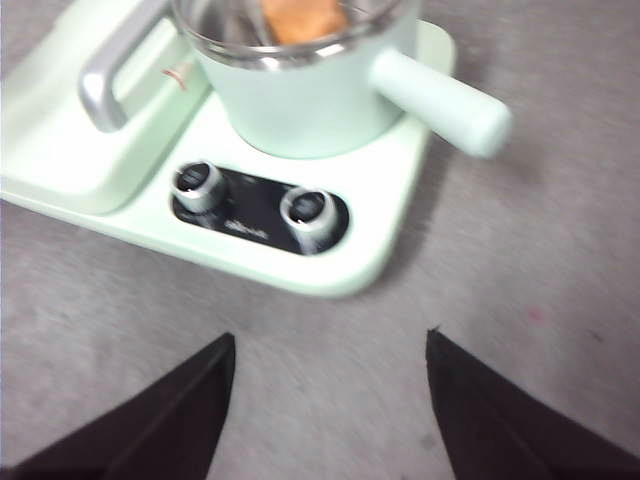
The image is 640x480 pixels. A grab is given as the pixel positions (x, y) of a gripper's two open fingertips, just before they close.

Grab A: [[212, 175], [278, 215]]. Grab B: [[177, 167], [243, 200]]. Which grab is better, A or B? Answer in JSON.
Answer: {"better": "B", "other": "finger_hits_object"}

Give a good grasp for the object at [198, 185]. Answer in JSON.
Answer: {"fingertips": [[159, 176], [251, 204]]}

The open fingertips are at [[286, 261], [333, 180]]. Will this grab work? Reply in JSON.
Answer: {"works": false, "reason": "blocked"}

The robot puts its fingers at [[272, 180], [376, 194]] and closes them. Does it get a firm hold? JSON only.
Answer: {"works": false, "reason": "slips"}

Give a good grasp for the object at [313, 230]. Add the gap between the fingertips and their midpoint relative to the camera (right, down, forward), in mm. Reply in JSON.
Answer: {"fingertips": [[271, 232], [350, 206]], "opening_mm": 54, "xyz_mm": [-11, -12, 295]}

